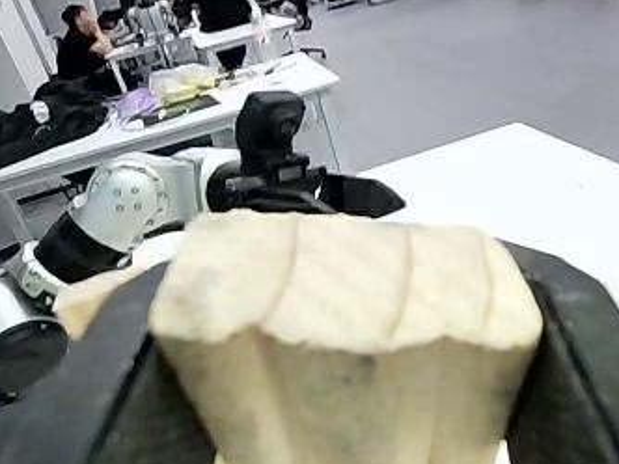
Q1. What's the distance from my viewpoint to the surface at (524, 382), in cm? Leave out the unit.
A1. 7.0

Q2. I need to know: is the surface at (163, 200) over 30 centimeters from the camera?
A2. yes

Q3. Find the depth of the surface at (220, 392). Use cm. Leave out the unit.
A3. 7.2

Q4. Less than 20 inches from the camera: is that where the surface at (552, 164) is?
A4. no

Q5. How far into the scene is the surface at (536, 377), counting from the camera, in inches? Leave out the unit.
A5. 2.7

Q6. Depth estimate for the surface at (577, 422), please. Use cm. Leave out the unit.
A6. 5.9

